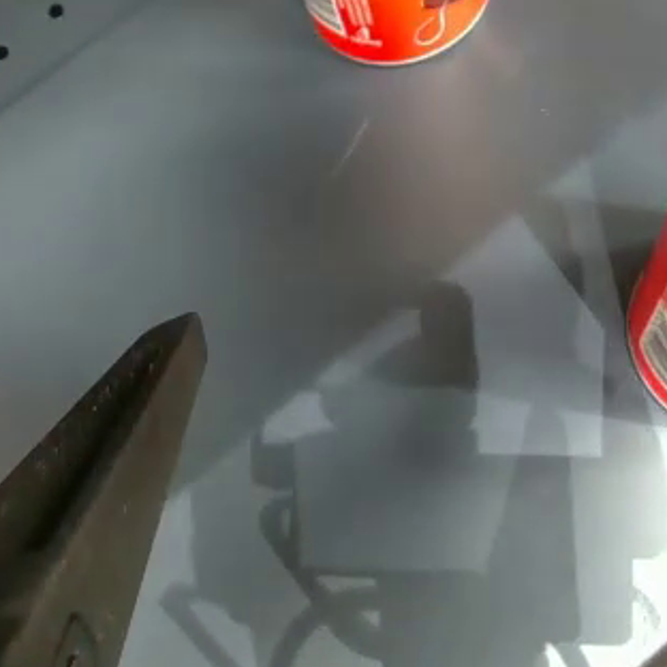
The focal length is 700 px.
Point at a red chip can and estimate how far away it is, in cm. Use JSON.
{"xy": [390, 26], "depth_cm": 22.7}
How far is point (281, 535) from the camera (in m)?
0.209
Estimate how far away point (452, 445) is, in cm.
21.1
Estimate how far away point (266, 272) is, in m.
0.235
